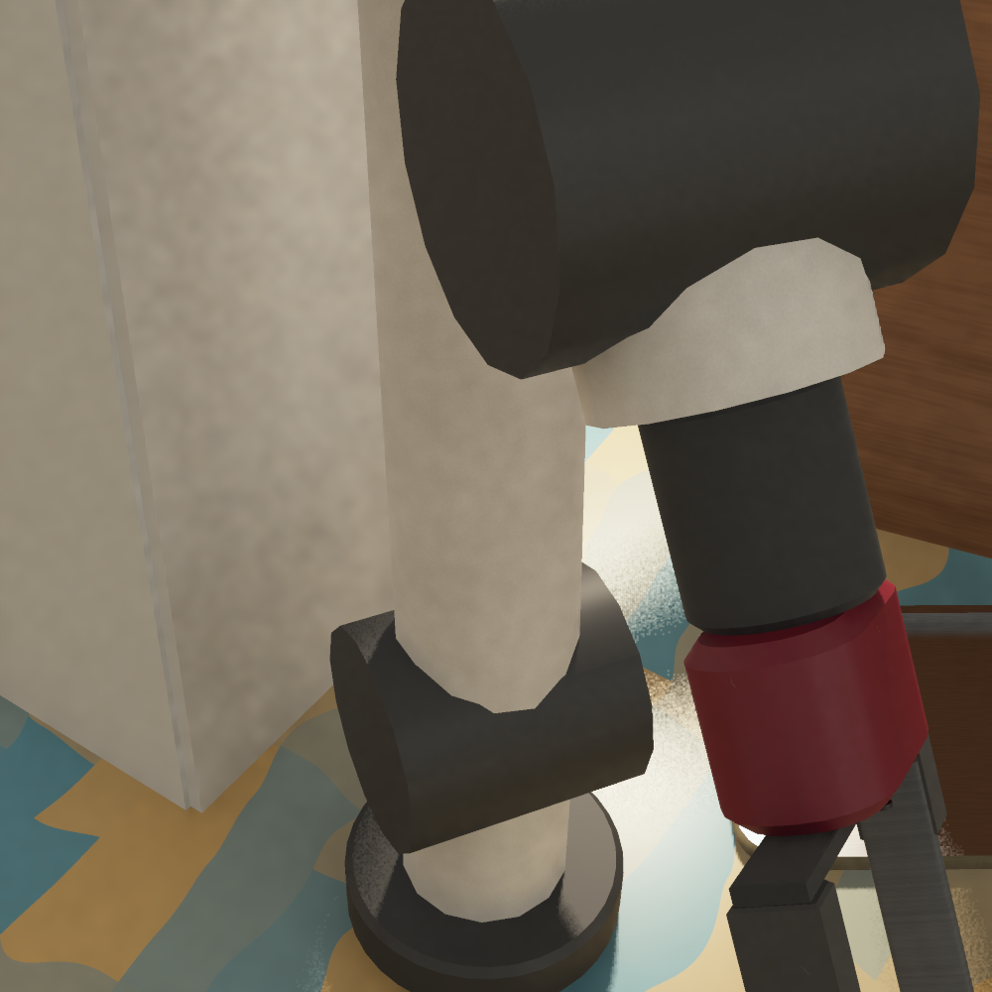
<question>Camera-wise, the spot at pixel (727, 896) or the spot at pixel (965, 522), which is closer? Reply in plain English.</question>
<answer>That would be the spot at pixel (727, 896).</answer>
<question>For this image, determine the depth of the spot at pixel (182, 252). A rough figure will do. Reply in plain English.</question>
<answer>Depth: 73 cm.</answer>
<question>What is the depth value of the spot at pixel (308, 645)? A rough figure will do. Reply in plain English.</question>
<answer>Roughly 96 cm.</answer>
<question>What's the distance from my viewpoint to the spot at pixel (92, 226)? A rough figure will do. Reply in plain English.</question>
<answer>It's roughly 69 cm from the lens.</answer>
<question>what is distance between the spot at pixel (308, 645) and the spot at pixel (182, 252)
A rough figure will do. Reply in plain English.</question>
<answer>30 cm</answer>
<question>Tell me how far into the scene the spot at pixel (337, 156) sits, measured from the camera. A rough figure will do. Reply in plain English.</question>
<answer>About 79 cm.</answer>
